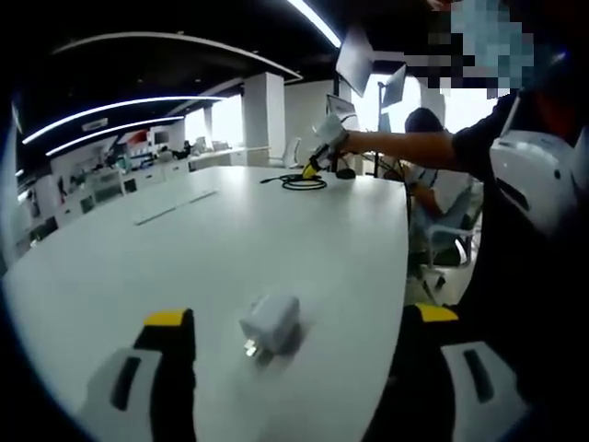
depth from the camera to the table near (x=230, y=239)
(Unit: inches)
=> Depth: 12.7in.
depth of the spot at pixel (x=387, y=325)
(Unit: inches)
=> Depth: 6.3in.
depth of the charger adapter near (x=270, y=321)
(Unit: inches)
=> Depth: 5.3in.
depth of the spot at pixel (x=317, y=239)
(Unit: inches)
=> Depth: 12.6in.
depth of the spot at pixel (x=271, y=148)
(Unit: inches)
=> Depth: 171.2in.
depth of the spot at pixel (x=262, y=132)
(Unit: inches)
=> Depth: 164.9in.
